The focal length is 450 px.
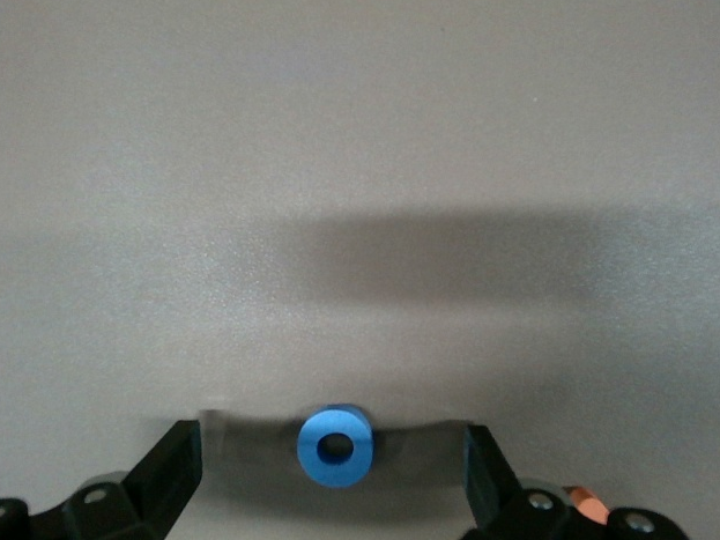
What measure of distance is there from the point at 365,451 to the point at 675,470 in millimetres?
98

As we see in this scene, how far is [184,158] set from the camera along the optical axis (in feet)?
0.497

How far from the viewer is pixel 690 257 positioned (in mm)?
139

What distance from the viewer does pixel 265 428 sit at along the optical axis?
0.150 meters

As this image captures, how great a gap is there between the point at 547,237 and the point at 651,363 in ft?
0.169

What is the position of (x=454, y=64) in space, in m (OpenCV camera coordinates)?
(0.031, -0.067, 0.145)

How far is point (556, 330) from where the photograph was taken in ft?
0.467

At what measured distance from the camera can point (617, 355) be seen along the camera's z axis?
0.141 metres

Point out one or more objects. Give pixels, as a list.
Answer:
- blue ring letter (335, 445)

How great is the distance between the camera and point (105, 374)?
0.503 feet

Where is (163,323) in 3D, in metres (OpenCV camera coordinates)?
(-0.067, 0.018, 0.152)

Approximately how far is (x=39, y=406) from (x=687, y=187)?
0.746 feet

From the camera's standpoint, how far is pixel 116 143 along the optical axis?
0.502 ft

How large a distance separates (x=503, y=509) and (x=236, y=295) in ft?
0.329

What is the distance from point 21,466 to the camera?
0.155 metres
